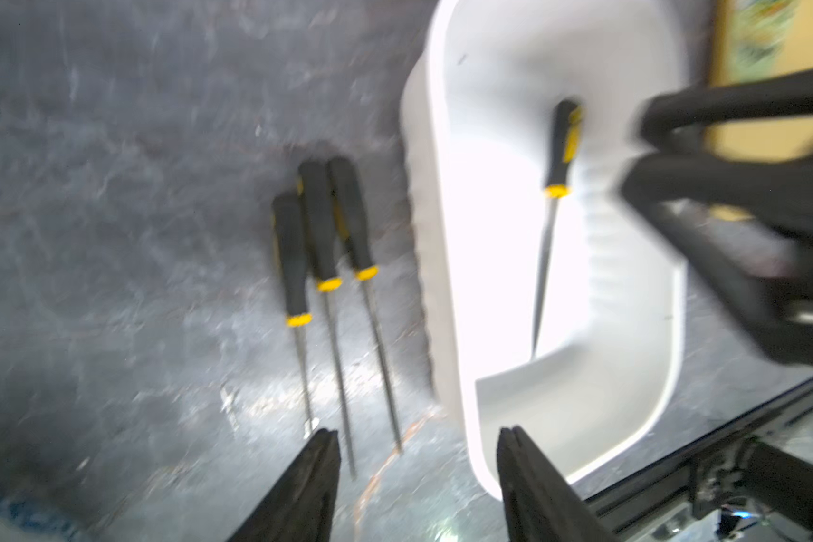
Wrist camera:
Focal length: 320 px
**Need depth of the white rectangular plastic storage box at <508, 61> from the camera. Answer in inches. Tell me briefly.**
Close to 8.0 inches.

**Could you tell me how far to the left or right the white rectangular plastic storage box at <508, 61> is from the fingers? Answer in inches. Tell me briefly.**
Should be 2.3 inches right.

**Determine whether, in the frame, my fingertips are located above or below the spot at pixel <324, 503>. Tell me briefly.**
In the frame, the fingertips are above the spot at pixel <324, 503>.

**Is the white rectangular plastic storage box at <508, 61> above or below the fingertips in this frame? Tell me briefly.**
The white rectangular plastic storage box at <508, 61> appears above the fingertips in the frame.

